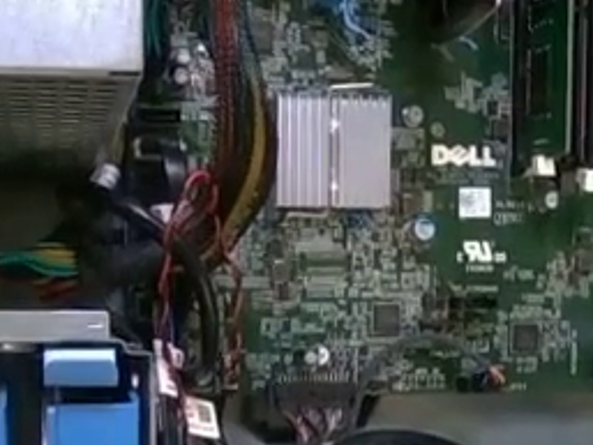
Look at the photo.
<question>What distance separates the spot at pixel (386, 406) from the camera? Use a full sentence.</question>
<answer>Looking through the camera, the spot at pixel (386, 406) is about 37 centimetres away.</answer>
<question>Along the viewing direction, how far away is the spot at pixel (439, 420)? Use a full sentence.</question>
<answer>The spot at pixel (439, 420) is at a depth of 38 centimetres.</answer>
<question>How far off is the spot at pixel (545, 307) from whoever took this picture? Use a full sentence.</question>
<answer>From the viewpoint of this photo, the spot at pixel (545, 307) is 39 centimetres away.</answer>
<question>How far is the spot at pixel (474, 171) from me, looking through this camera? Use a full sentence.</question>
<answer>The spot at pixel (474, 171) is at a depth of 38 centimetres.</answer>
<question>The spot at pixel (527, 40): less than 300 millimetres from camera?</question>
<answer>no</answer>
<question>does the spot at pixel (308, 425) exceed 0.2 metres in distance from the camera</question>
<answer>yes</answer>
